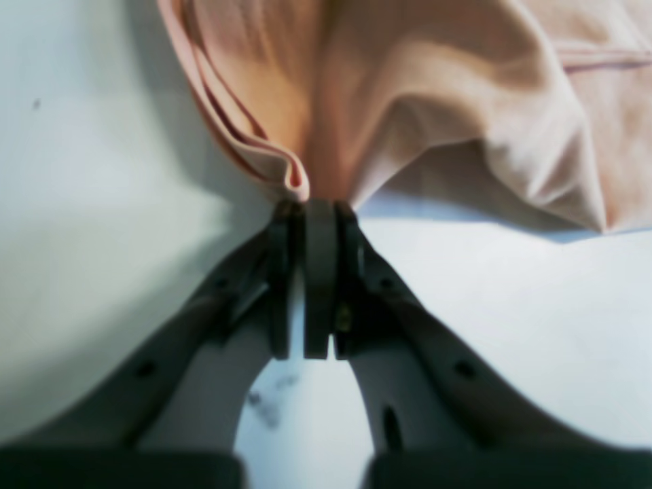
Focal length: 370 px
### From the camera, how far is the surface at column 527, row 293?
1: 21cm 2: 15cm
2

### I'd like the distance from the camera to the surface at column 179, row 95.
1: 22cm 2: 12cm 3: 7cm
2

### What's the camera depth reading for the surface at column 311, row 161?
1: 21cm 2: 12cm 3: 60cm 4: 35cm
2

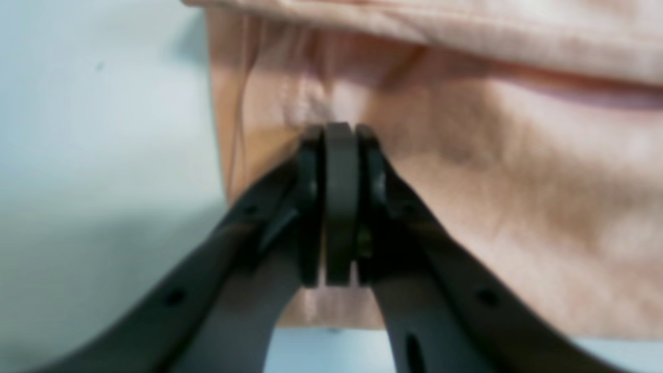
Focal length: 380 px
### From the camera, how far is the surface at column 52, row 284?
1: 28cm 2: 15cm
2

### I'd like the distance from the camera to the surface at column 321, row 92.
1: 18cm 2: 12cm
2

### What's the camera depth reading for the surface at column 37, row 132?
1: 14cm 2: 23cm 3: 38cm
1

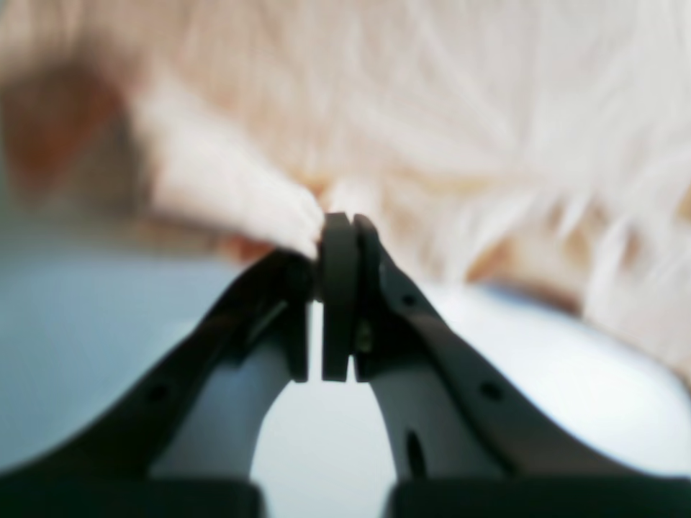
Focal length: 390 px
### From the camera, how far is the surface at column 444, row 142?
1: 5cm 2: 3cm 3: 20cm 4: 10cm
3

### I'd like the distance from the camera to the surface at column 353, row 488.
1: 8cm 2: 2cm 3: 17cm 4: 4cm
3

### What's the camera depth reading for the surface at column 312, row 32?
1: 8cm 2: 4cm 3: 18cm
3

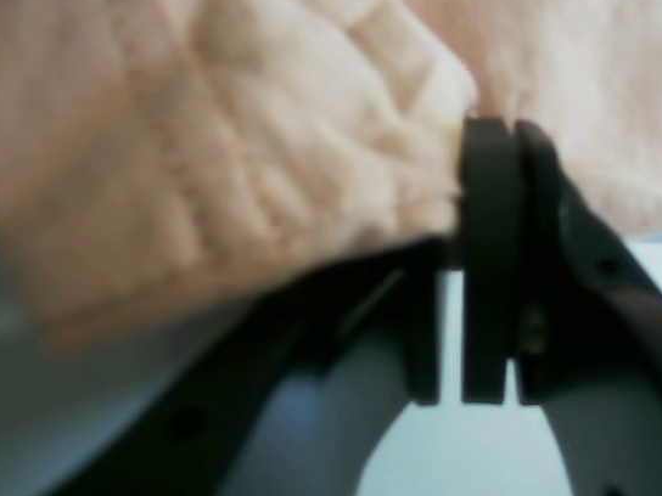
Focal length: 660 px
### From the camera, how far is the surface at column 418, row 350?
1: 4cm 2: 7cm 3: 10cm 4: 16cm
3

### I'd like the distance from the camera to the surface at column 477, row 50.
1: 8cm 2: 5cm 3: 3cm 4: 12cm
4

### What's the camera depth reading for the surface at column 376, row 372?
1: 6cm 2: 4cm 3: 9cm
3

